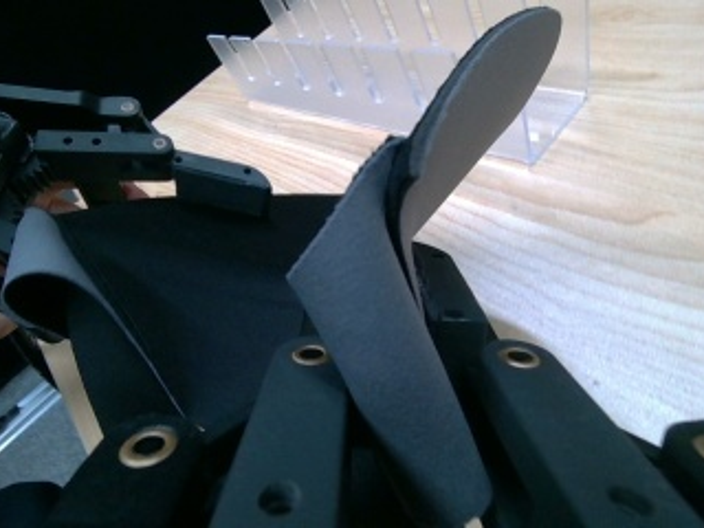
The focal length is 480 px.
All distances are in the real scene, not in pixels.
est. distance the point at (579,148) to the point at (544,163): 20 mm
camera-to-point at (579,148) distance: 261 mm
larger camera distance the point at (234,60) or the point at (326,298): The point at (234,60)
